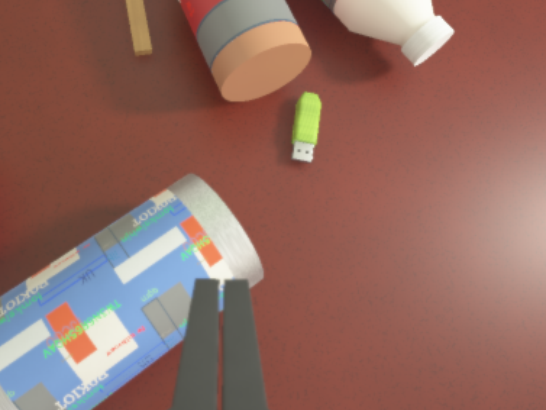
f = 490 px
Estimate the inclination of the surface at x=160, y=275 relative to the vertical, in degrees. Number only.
80

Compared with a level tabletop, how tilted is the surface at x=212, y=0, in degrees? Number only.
41

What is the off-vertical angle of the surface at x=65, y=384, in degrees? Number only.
55

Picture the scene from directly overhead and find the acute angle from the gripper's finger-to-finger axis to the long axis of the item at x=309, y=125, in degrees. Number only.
81

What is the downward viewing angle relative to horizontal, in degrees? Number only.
71

